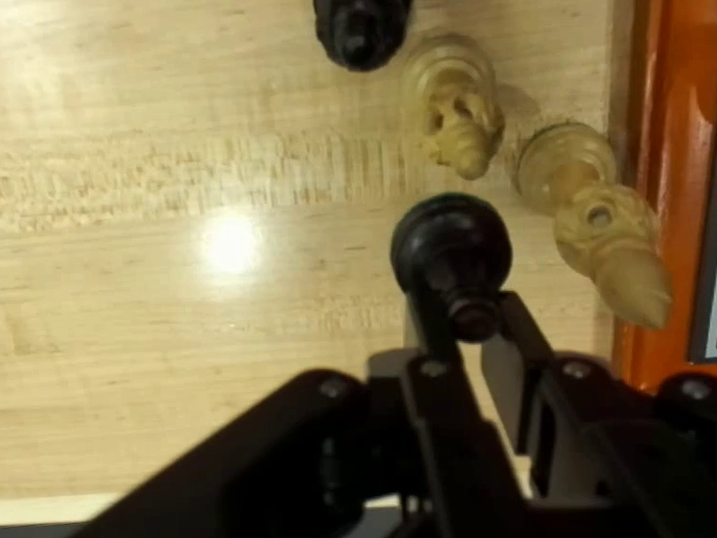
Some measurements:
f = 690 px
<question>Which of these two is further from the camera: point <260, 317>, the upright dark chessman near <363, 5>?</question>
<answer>point <260, 317></answer>
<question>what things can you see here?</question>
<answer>chess pieces and a black gripper</answer>
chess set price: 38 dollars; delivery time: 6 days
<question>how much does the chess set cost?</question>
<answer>38 dollars</answer>
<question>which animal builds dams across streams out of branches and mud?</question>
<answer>beavers build dams from branches and mud.</answer>
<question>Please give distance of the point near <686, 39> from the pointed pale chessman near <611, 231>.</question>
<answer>approx. 5.9 centimeters</answer>
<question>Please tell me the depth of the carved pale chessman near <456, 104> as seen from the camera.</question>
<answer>approx. 16.9 centimeters</answer>
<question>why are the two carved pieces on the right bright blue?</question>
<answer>they aren't blue, they're a pale tan colour.</answer>
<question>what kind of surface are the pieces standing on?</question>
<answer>they're on a light wooden surface with visible grain.</answer>
